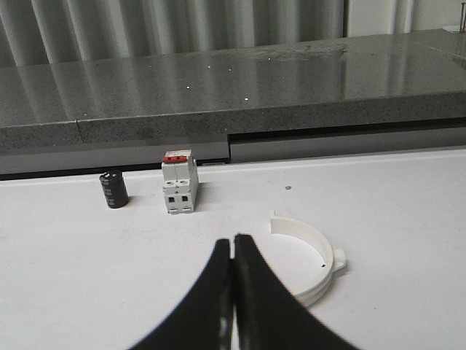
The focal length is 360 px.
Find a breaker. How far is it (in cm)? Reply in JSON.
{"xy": [178, 164], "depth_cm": 46.4}
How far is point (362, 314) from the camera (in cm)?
31.2
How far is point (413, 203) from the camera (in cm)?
45.1
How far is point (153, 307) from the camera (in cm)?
34.2
